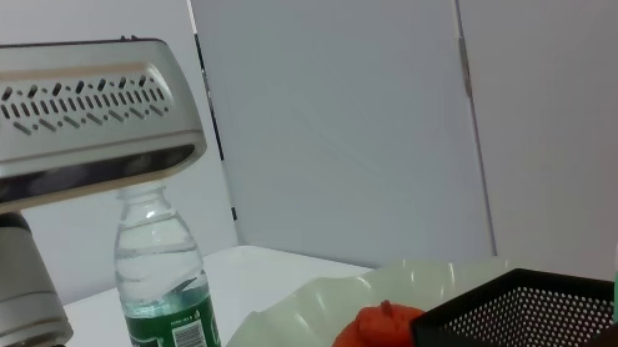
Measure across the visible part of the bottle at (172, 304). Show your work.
Physical span ≈ 5.7 cm
Endpoints: (125, 315), (209, 297)
Span in the image = √((209 − 125)² + (315 − 297)²) = 86 px
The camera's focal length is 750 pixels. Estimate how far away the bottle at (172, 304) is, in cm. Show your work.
Distance = focal length × physical span / span in the image = 750 × 5.7 / 86 = 49.7 cm
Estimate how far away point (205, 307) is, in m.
0.505
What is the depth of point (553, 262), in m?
0.584
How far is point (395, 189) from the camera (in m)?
0.712
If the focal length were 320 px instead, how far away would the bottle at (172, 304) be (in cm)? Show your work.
Distance = focal length × physical span / span in the image = 320 × 5.7 / 86 = 21.2 cm
